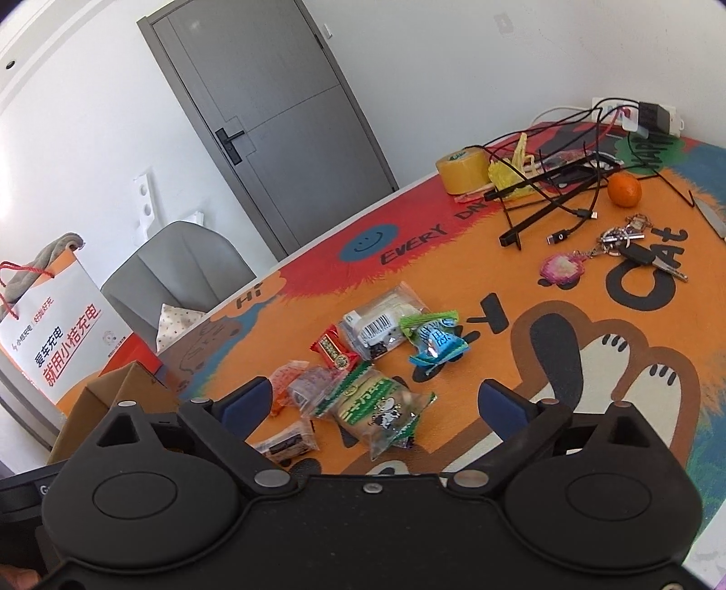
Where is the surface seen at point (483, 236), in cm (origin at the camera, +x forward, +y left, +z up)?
(37.0, -12.7, 7.2)

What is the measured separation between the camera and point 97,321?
40.9 cm

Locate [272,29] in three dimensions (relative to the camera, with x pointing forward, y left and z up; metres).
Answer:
(1.386, 0.559, 1.510)

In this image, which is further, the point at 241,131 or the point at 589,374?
the point at 241,131

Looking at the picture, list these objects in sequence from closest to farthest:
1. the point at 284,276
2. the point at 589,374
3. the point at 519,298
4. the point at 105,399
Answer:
1. the point at 589,374
2. the point at 519,298
3. the point at 105,399
4. the point at 284,276

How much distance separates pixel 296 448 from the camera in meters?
0.237

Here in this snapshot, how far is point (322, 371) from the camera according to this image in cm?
27.0

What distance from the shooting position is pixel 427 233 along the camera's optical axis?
0.433m

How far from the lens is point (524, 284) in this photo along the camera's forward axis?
284mm

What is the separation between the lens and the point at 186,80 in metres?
1.353

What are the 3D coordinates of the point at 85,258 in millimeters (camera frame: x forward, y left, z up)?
(1500, 1755, 253)

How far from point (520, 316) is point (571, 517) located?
0.236 metres

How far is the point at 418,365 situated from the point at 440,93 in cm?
110.1

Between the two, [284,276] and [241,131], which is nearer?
[284,276]

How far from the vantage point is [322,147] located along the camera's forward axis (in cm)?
180.2

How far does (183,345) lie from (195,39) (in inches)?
70.83

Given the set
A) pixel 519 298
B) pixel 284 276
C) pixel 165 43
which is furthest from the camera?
pixel 165 43

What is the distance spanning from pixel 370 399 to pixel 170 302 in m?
0.898

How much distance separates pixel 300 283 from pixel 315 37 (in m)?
1.795

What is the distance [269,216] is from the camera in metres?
1.864

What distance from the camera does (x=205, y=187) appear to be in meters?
1.659

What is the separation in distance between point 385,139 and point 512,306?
1.733 m
